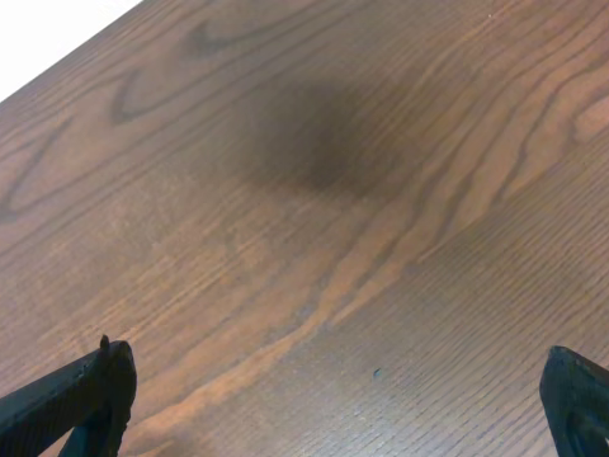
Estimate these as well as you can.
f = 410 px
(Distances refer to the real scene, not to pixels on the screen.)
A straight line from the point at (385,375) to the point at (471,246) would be 0.107 m long.
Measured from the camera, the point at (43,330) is 0.343 m away.
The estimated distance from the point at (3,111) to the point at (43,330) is 0.216 m.
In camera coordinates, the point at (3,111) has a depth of 0.407 m.
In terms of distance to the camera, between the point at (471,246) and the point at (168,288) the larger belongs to the point at (168,288).
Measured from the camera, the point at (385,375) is 0.275 m away.
